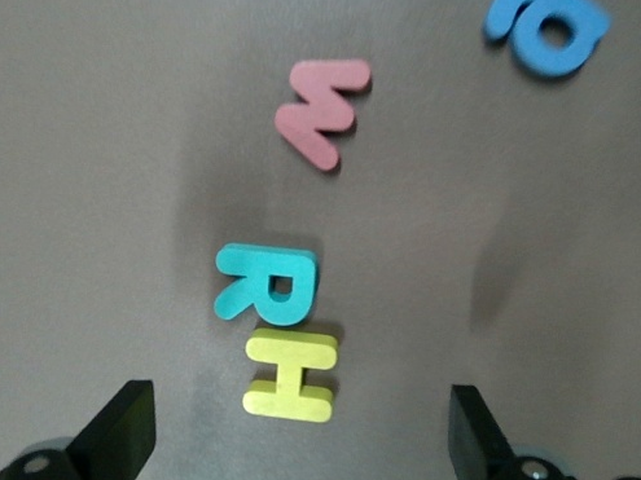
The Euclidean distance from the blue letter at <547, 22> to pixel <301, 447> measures 16.8 centimeters.
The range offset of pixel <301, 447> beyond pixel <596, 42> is 4.5 centimeters.
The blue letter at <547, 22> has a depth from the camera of 14.9 centimeters.
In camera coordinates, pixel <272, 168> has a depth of 16.9 centimeters.
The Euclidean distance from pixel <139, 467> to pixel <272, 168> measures 9.8 centimeters.
